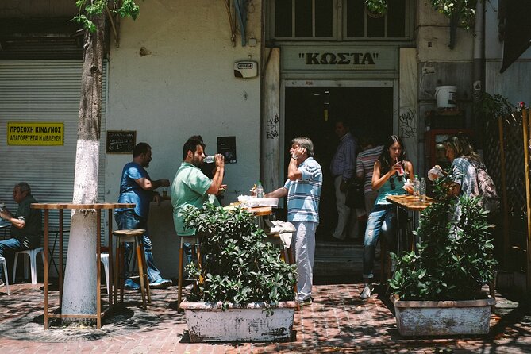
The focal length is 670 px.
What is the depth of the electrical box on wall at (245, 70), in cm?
977.3
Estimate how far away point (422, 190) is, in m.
7.352
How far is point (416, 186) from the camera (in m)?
7.613
